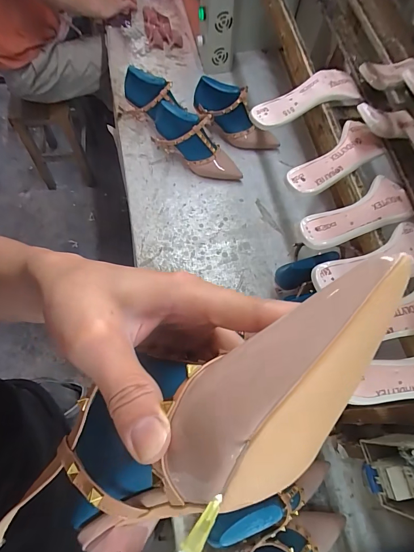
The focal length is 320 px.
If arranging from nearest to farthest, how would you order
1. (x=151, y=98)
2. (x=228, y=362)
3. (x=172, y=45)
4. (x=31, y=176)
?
(x=228, y=362) → (x=151, y=98) → (x=172, y=45) → (x=31, y=176)

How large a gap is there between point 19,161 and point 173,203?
3.672ft

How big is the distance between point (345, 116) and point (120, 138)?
1.927ft

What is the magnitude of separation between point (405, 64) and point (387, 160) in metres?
0.205

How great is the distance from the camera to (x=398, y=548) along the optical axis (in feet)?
1.754

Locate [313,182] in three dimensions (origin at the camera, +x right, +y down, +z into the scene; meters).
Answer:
(0.147, -0.127, 0.462)

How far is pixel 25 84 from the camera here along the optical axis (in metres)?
1.091

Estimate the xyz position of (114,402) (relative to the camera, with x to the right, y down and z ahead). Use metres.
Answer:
(-0.043, 0.059, 0.142)

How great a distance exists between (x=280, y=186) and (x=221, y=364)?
30.78 inches

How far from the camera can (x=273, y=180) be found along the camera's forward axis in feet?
2.841

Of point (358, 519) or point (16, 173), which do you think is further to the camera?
point (16, 173)

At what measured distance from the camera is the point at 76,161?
4.570 ft

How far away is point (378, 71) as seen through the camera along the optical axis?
544mm

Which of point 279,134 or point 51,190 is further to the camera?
point 51,190

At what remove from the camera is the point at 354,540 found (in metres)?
0.547

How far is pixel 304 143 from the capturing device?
91.4 centimetres

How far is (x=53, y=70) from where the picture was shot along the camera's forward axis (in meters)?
1.054

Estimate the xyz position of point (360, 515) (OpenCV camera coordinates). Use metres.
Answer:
(0.284, 0.447, 0.567)

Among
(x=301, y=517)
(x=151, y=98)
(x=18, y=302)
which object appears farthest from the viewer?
(x=151, y=98)

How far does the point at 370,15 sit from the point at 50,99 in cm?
100.7

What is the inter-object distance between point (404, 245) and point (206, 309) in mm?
381

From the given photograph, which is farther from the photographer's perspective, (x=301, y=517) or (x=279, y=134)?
(x=279, y=134)

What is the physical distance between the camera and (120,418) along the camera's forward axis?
14.0 centimetres
